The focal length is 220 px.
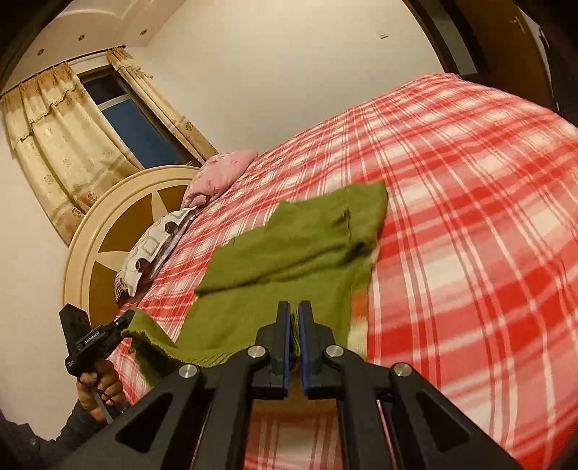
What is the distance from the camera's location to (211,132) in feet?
6.077

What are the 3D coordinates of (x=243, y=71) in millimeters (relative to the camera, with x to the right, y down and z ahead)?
(-435, -1621, 1521)

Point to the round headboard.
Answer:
(108, 231)

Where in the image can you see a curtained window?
[119,119]

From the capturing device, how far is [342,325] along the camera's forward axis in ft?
0.740

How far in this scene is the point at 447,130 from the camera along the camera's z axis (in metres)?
0.365

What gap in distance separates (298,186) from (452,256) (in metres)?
0.481

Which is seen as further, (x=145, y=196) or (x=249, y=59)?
(x=249, y=59)

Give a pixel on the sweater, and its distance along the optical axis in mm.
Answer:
[289,253], 376 mm

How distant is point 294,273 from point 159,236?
2.997ft

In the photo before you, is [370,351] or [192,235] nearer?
[370,351]

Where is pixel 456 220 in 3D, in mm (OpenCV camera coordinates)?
(213, -36, 226)

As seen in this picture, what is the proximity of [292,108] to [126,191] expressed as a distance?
1.558 m

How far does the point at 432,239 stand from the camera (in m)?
0.234

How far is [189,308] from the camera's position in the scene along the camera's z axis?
0.478 metres

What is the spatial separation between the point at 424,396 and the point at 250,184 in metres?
0.996

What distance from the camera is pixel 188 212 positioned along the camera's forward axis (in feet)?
3.713

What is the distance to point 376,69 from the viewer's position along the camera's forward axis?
4.661 ft

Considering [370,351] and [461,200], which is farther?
[461,200]

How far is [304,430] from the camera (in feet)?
0.524
